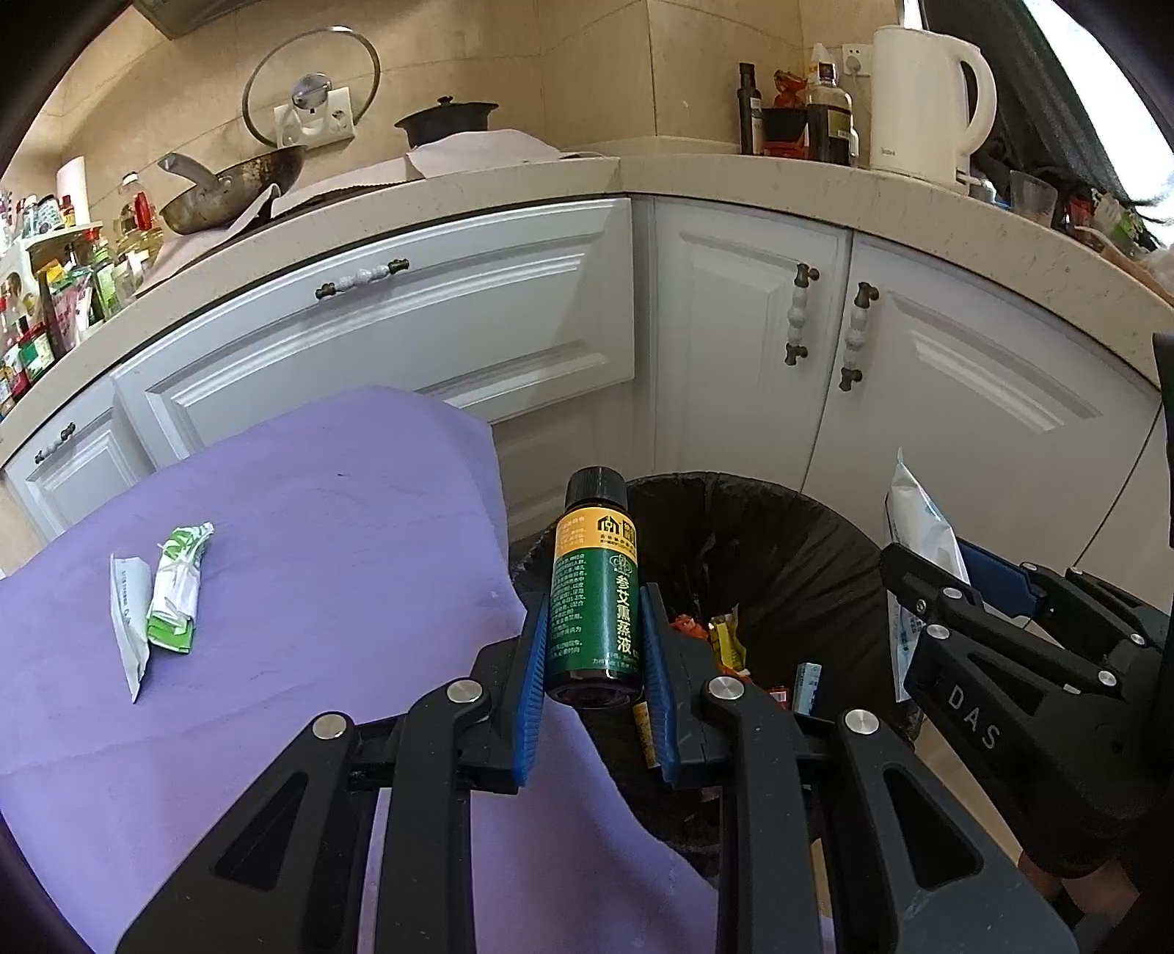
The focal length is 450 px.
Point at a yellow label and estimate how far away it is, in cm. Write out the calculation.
Location: (585, 528)
Edges: (556, 532), (635, 535)
Span in the image = sqrt((635 - 556)^2 + (535 - 532)^2) = 79 px
Physical span: about 2.2 cm
Distance = focal length * physical span / span in the image = 450 * 2.2 / 79 = 12.5 cm
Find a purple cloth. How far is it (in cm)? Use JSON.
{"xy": [356, 584], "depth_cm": 18.4}
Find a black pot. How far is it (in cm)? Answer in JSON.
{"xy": [450, 117], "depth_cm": 57.4}
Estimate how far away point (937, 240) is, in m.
0.24
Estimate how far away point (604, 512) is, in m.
0.13
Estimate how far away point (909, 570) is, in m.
0.13
